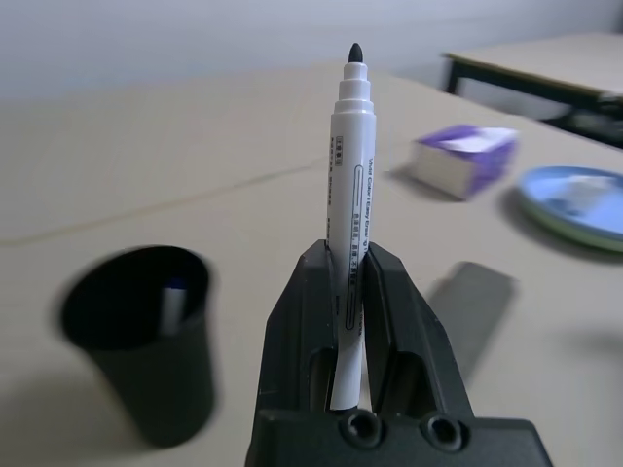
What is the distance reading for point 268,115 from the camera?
86.2 centimetres

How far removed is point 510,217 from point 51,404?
53.4 centimetres

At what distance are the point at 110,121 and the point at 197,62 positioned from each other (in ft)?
1.151

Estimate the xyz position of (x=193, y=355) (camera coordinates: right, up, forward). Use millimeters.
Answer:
(-65, -71, 221)

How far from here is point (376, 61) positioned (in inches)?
55.00

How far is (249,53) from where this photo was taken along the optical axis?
1.131 meters

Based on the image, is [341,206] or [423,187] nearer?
[341,206]

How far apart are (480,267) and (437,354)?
0.341m

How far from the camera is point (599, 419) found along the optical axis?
27.4 centimetres

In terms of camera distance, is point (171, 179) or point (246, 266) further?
point (171, 179)

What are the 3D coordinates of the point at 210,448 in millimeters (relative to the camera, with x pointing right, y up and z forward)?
(-65, -147, 259)

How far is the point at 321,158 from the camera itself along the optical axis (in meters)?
0.667

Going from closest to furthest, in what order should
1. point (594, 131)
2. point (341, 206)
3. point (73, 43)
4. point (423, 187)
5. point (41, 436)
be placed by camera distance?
1. point (341, 206)
2. point (41, 436)
3. point (423, 187)
4. point (73, 43)
5. point (594, 131)

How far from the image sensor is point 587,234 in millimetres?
430

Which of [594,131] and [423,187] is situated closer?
[423,187]

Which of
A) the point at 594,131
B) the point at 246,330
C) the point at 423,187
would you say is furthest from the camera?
the point at 594,131

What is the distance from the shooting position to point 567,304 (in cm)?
37.1

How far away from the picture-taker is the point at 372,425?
0.198 ft

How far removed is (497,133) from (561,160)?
0.178 m

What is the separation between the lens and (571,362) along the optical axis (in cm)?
31.4

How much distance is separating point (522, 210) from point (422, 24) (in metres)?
1.181

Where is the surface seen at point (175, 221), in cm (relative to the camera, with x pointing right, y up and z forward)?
(-17.0, 1.4, 50.0)
